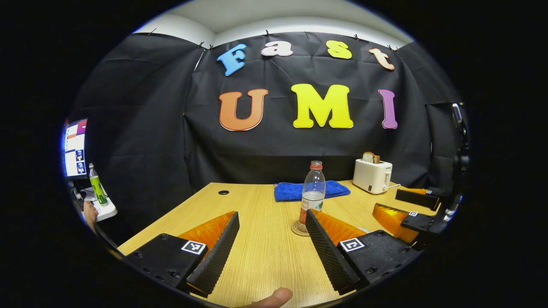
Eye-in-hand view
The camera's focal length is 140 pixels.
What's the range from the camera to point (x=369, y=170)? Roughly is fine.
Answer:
Approximately 507 millimeters.
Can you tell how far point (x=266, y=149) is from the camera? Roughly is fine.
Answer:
Approximately 679 millimeters.
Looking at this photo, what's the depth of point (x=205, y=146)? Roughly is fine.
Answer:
Approximately 706 millimeters.
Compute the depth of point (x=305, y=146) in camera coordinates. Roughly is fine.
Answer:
Approximately 660 millimeters.
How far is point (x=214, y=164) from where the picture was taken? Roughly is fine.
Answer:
Approximately 727 millimeters.
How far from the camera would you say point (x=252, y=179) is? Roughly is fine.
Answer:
Approximately 717 millimeters.
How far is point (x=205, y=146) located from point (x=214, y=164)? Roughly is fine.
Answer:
Approximately 130 millimeters.
